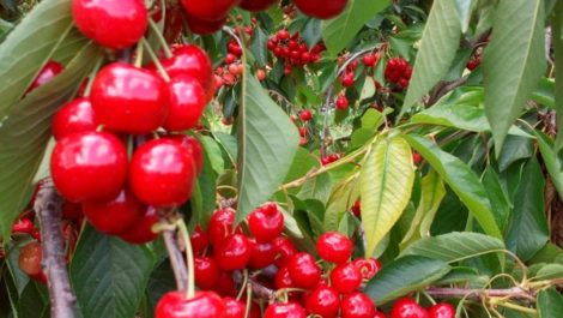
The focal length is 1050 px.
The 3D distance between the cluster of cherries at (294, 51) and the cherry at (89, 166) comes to 156.2 cm.
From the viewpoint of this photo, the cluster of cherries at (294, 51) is 185.4 cm away.
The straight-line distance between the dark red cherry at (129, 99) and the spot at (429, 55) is 17.4 cm.
